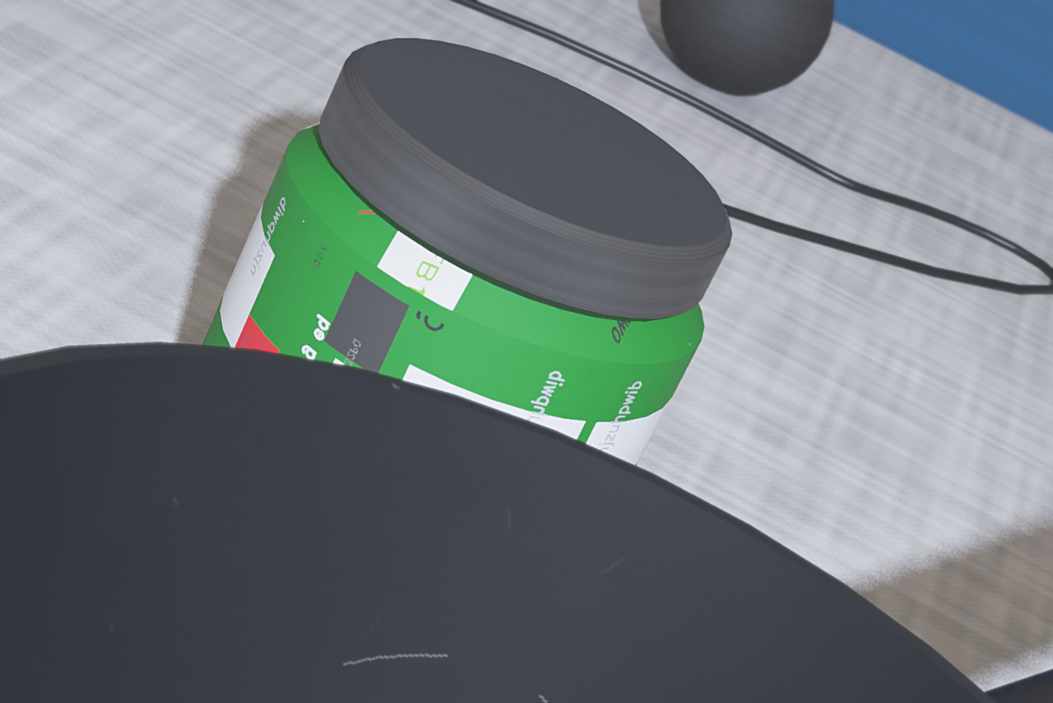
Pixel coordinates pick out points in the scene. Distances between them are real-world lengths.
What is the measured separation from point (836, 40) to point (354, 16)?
0.271 meters

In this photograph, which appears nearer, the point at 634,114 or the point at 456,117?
the point at 456,117

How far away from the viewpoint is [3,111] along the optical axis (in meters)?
0.624

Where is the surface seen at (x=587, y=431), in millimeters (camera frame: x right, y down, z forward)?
(10, 13, 452)

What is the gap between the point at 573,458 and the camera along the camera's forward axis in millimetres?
364

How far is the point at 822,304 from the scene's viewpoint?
747mm

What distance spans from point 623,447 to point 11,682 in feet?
0.465

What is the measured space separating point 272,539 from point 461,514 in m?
0.026

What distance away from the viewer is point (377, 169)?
0.440 m

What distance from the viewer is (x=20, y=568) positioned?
34.0cm

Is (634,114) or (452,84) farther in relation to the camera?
(634,114)

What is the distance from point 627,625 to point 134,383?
0.262 ft

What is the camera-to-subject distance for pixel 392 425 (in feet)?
1.177

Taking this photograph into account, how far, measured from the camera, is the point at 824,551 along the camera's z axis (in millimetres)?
605

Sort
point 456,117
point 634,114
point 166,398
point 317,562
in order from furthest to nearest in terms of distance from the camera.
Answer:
point 634,114 > point 456,117 > point 317,562 > point 166,398

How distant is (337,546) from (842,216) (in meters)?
0.478

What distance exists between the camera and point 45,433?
0.328 m

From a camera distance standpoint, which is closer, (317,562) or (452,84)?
(317,562)

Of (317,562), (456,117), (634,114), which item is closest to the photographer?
(317,562)

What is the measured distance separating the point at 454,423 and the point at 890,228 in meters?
0.490

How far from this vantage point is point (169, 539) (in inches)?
13.96

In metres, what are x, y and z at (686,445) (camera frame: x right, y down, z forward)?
(0.037, 0.022, 0.624)

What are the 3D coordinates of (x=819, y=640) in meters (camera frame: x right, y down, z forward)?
(0.039, 0.039, 0.362)
